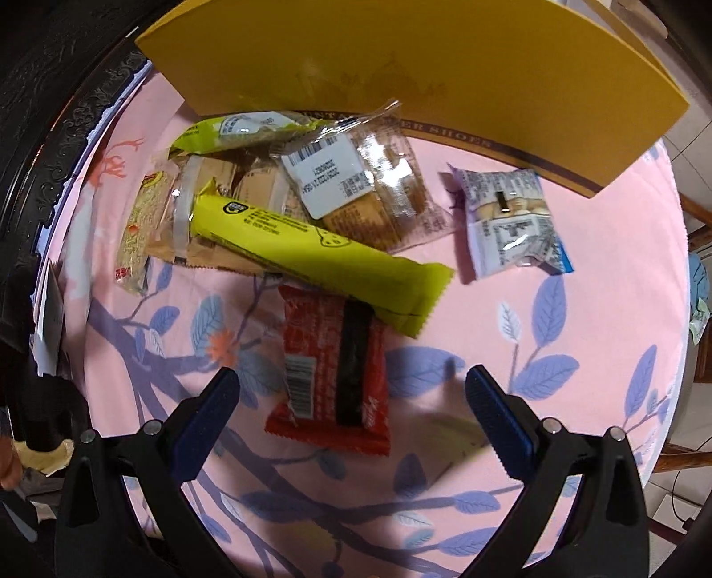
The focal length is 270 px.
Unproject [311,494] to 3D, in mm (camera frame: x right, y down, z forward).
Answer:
(-26, 122, 130)

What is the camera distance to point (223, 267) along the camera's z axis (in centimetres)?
16.0

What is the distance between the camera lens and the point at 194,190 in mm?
134

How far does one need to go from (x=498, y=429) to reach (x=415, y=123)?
0.543 feet

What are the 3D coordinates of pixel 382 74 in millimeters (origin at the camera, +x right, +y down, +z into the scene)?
(15, -114, 109)

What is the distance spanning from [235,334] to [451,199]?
0.499ft

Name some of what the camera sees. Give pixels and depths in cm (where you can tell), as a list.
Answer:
- long lime-green bar (311, 257): 11.1 cm
- white label (357, 178): 11.7 cm
- red packet (331, 377): 11.8 cm
- green-and-clear packet (240, 128)
- small white-and-purple packet (507, 217): 12.1 cm

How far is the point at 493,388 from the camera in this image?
0.281 ft

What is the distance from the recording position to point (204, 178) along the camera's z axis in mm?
136

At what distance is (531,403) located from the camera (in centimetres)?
12.2

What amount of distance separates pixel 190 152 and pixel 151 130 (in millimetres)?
192

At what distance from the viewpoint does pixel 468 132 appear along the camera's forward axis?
135 mm

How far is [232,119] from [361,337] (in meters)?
0.131

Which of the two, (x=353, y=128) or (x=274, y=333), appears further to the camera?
(x=274, y=333)

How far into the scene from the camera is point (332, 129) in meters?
0.121

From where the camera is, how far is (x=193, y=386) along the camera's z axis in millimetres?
152

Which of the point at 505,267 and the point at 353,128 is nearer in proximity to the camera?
the point at 353,128
